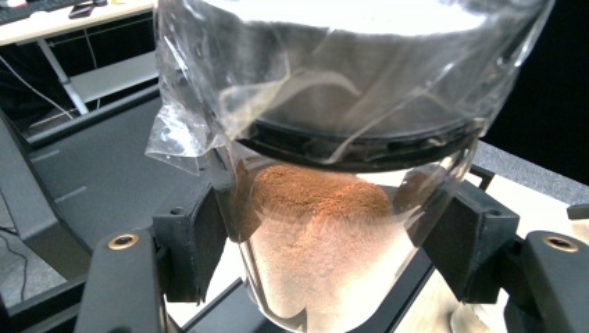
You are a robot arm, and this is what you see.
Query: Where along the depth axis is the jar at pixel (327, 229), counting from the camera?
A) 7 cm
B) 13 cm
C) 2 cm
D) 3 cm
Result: A
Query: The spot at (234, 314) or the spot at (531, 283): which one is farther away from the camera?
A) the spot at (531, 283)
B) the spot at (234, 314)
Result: B
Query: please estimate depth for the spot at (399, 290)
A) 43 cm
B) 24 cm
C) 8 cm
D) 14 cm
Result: A
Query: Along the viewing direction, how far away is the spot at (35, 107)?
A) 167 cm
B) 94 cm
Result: A
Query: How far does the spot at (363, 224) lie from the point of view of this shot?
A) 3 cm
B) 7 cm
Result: B
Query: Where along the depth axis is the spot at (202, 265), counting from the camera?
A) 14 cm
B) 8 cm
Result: B
